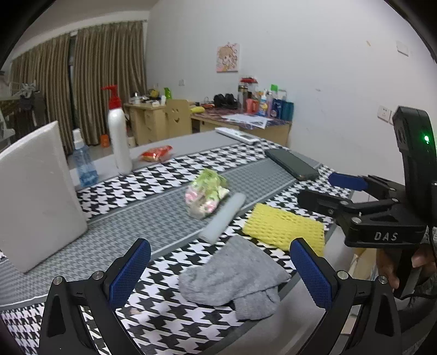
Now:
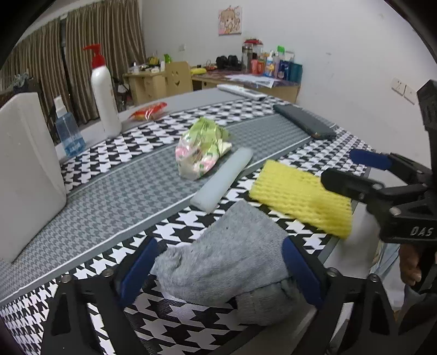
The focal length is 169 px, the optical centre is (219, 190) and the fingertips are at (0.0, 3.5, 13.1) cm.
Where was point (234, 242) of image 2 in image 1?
[231, 263]
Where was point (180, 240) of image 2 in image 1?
[191, 263]
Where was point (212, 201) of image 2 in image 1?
[215, 236]
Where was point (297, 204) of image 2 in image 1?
[279, 237]
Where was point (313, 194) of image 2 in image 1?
[292, 229]
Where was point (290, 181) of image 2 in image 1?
[274, 220]
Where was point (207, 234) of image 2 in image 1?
[212, 259]
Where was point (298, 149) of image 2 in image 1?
[283, 191]
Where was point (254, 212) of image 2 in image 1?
[246, 243]
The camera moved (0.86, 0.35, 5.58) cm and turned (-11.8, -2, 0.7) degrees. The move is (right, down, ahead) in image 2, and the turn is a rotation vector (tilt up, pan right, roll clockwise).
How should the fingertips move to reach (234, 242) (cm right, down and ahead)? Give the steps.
Same point in image 1: (231, 263)
Lens distortion: too large to triangulate
Depth: about 11.1 cm
Right of the camera: about 1.0 cm
Down from the camera: about 3.6 cm
From the fingertips = (right, down, depth) - fingertips = (1.0, 3.6, 11.1) - (0.0, 3.5, 13.1) = (1.0, 0.1, -2.0) cm
Would closing now pinch that exact spot? yes
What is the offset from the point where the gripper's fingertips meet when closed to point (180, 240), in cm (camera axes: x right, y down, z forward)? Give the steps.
Same point in image 1: (191, 263)
Lens distortion: small
With the camera's turn undone = (191, 263) rotated by (11.8, 2, -0.7) degrees = (199, 225)
Parallax in x = 199 - 180 = 19 px
Pixels from centre = 199 - 219 = -20 px
Depth = (focal length * move right - pixels from centre * move ahead) / parallax = (169 * 0.86 - (-20) * 5.58) / 19 = (145.34 - (-111.6)) / 19 = 256.94 / 19 = 13.5 cm
Right of the camera: about -3.4 cm
Down from the camera: about 4.3 cm
From the fingertips = (right, down, depth) - fingertips = (-3.4, 4.3, 13.5) - (0.0, 3.5, 13.1) = (-3.4, 0.8, 0.4) cm
Would closing now pinch that exact spot? maybe
